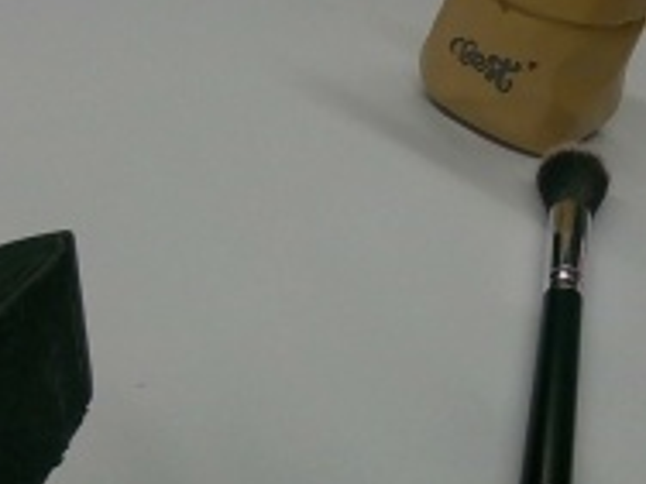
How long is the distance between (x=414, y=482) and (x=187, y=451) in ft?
0.174

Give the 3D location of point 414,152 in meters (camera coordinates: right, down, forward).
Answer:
(0.036, -0.035, 0.287)

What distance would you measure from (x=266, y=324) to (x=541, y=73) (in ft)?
0.467

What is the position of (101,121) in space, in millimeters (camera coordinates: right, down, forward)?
(-81, -45, 282)

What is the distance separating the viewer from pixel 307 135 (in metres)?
0.288

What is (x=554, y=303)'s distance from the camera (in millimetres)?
211

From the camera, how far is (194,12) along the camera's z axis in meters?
0.368

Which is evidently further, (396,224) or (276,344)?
(396,224)

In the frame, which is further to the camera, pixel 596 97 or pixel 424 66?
pixel 424 66

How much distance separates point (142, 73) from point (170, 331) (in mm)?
146

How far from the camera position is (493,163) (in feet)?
0.942

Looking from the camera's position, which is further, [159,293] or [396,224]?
[396,224]

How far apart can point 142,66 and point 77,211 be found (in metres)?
0.100

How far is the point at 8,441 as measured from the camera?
0.073 metres

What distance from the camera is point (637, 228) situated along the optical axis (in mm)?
262

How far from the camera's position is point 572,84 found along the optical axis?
0.890ft

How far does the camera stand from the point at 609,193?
0.911ft
